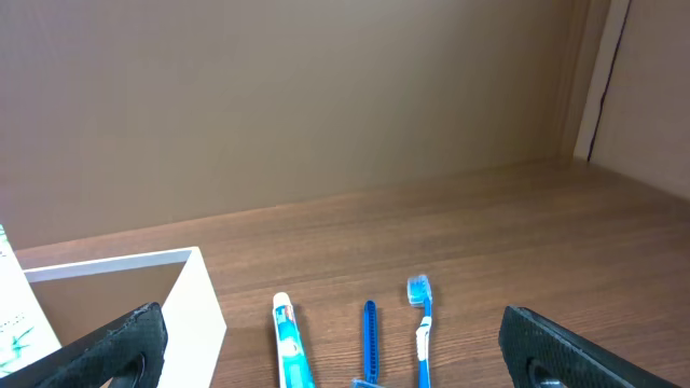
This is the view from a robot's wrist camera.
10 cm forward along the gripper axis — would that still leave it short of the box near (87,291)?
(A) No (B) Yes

B

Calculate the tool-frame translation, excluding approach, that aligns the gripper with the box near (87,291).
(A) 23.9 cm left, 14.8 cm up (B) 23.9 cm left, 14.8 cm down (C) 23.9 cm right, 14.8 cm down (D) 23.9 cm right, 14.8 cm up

B

